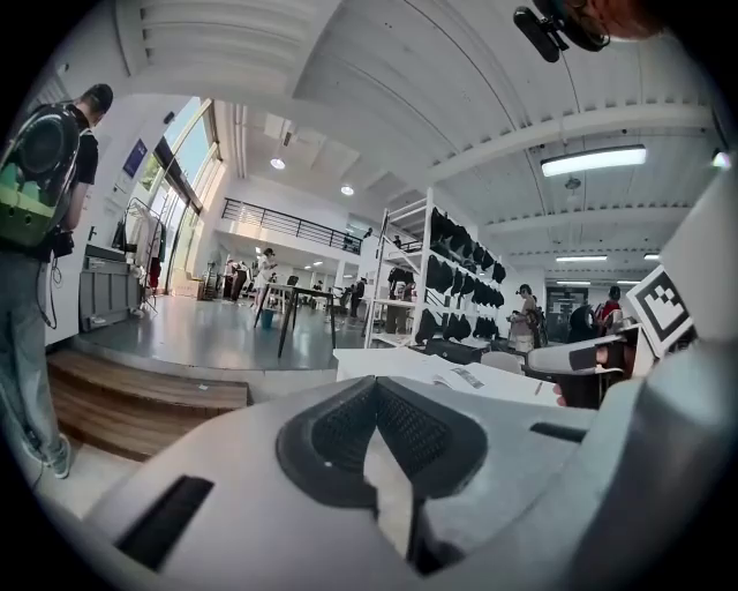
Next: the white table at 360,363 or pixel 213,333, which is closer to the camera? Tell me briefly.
Should be the white table at 360,363.

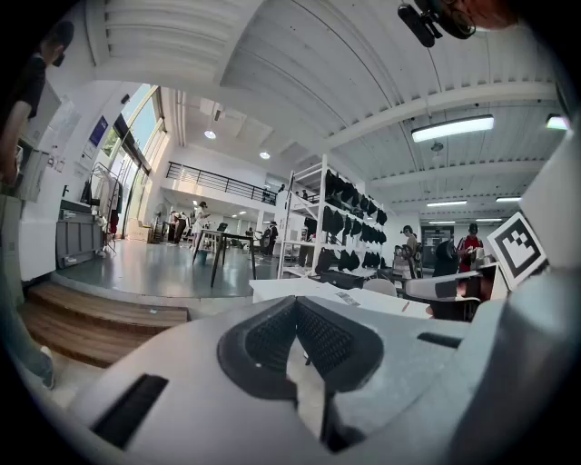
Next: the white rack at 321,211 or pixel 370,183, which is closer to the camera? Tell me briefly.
Should be the white rack at 321,211.

